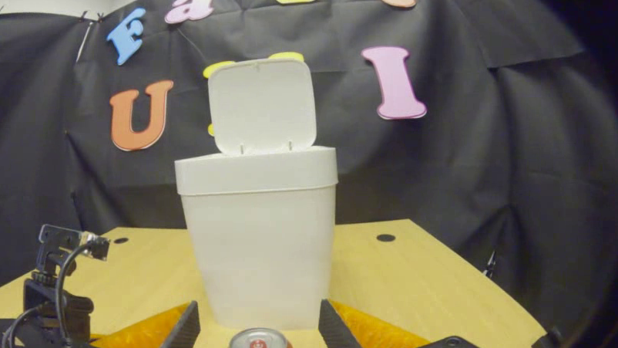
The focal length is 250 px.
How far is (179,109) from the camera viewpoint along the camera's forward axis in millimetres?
787

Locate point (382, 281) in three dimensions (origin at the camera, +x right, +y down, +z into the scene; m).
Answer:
(0.159, 0.236, 0.439)

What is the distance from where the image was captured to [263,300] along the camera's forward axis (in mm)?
289

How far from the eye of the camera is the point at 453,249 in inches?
30.44

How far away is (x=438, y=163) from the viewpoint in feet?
2.472

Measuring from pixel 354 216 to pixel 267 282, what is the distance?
0.563m

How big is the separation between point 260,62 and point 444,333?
0.609 metres

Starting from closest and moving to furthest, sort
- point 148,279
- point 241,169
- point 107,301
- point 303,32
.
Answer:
point 241,169
point 107,301
point 148,279
point 303,32

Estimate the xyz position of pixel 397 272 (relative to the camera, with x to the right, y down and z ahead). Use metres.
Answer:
(0.199, 0.228, 0.464)

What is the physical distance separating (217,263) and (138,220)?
2.556 ft

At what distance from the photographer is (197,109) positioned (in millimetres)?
788

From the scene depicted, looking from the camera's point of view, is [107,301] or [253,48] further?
[253,48]

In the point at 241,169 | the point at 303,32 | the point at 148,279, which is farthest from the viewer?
the point at 303,32

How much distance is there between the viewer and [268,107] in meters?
0.441

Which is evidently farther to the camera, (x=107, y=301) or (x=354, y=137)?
(x=354, y=137)

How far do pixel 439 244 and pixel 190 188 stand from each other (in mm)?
613

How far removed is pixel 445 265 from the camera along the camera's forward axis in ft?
1.502

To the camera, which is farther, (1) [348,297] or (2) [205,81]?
(2) [205,81]

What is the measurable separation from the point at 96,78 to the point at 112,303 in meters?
1.126

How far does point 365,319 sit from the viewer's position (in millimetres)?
108

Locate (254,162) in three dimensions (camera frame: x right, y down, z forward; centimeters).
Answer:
(-5.7, -1.4, 25.6)

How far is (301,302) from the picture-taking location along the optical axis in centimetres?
29.3

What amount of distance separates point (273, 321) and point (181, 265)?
0.338 meters
